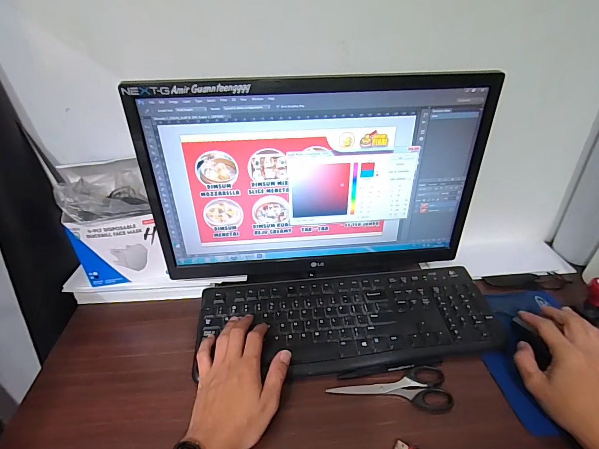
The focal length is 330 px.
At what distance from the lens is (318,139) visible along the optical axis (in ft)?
1.36

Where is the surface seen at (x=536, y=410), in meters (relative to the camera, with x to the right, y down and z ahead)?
(0.286, 0.224, 0.404)

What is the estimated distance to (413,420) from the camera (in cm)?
40.5

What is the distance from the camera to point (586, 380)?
37.8 centimetres

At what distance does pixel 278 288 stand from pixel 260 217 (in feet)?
0.45

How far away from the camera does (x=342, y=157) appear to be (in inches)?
16.75

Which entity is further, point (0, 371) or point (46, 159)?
point (0, 371)

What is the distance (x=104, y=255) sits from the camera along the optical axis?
49.4 cm

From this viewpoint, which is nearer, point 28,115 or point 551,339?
point 551,339

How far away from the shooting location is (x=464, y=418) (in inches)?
16.04

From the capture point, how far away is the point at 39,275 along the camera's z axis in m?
0.56

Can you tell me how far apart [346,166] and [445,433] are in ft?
1.13

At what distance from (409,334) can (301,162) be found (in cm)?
28.8

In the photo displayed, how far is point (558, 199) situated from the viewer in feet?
2.10

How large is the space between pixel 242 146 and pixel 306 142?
7.8cm

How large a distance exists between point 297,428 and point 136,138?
1.281ft

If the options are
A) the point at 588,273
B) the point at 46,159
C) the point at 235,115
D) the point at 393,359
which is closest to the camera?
the point at 235,115

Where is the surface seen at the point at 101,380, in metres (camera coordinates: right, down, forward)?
(-0.271, 0.213, 0.457)

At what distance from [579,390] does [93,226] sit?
0.63 meters

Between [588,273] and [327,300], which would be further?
[588,273]

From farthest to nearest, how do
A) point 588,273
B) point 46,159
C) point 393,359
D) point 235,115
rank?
1. point 588,273
2. point 46,159
3. point 393,359
4. point 235,115

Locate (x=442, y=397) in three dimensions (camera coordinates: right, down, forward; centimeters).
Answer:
(17.9, 21.8, 42.1)

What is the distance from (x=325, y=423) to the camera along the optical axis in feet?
1.33
